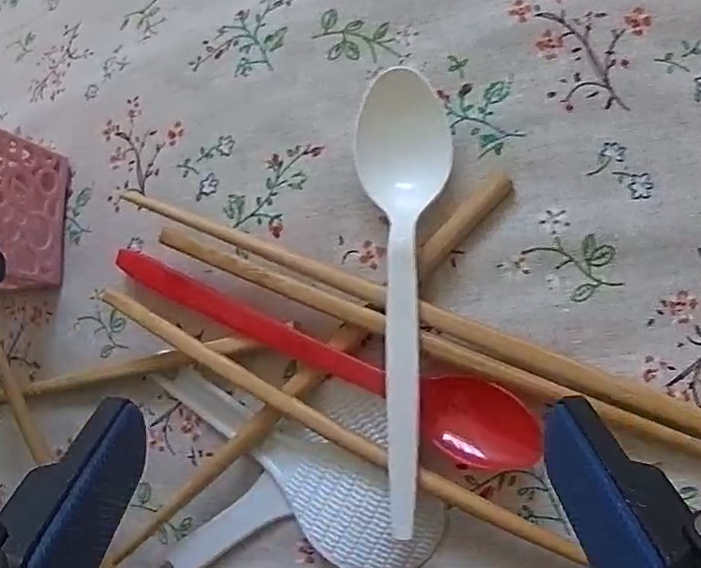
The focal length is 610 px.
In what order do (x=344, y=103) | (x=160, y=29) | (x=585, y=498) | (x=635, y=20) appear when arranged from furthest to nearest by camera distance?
(x=160, y=29) → (x=344, y=103) → (x=635, y=20) → (x=585, y=498)

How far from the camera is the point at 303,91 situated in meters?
0.240

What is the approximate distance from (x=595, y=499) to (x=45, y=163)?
279 mm

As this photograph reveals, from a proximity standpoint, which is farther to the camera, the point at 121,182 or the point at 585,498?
the point at 121,182

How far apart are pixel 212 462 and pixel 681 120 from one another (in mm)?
216

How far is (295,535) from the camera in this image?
0.214 m

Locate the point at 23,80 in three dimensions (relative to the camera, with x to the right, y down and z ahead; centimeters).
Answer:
(-20.5, -12.5, 32.3)

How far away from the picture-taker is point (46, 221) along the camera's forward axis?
269 mm

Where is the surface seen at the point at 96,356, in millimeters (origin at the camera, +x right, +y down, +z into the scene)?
(-117, 35, 260)

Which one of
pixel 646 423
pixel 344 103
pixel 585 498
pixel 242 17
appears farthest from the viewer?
pixel 242 17

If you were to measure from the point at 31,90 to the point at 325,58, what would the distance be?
0.659 feet

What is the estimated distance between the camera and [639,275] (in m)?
0.182

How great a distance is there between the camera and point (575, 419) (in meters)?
0.104

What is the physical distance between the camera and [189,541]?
0.744 ft

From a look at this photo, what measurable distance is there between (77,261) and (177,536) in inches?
5.46

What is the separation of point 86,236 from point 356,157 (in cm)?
14.6

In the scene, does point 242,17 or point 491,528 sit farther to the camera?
point 242,17

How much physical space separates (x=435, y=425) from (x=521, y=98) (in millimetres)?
118

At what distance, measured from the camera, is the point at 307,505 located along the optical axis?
8.20 inches

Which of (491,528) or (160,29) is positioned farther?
(160,29)

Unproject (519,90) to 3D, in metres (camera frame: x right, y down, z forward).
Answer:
(0.061, -0.070, 0.205)

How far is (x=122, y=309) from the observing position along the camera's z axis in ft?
0.779

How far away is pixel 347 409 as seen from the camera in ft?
0.696
